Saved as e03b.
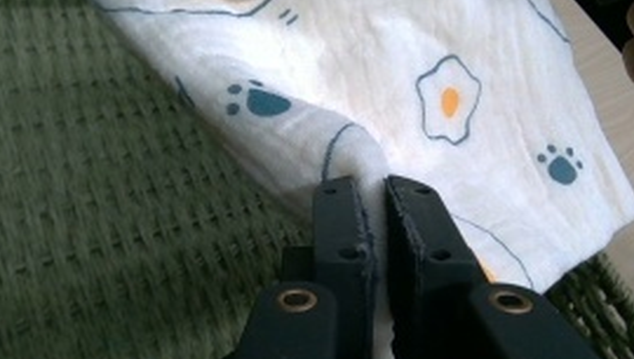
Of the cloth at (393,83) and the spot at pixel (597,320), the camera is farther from the spot at pixel (597,320).
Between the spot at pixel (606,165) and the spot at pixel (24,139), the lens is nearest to the spot at pixel (606,165).
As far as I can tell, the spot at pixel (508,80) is 180 mm from the camera.
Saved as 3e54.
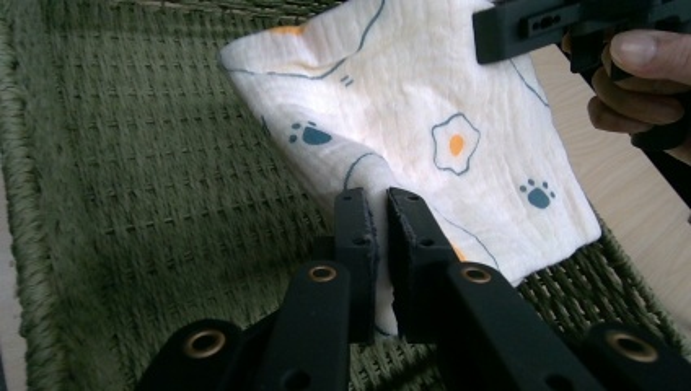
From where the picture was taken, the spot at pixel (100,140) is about 225 mm away.
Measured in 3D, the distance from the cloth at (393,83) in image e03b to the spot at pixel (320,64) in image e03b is 25 mm.
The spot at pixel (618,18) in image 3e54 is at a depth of 151 mm.
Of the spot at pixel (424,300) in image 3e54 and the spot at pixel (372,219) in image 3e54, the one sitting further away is the spot at pixel (372,219) in image 3e54.
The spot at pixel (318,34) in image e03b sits 161 mm from the camera.
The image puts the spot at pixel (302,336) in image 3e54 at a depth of 53 mm.
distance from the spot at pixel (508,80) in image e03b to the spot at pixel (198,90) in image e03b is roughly 113 mm
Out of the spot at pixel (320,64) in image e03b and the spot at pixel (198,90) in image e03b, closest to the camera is the spot at pixel (198,90) in image e03b.
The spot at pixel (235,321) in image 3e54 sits 210 mm from the camera.
